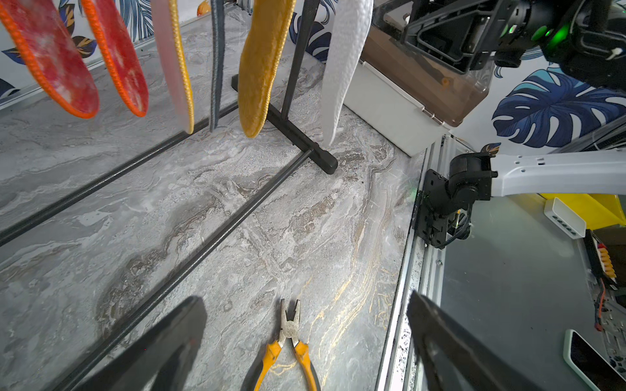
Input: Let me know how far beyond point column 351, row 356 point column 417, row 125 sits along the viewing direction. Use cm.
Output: 18.6 centimeters more distance.
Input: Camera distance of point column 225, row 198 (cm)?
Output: It's roughly 39.2 centimeters from the lens.
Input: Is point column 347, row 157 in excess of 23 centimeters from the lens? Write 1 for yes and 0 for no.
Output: 1
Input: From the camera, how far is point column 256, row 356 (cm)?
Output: About 30.3 centimeters.
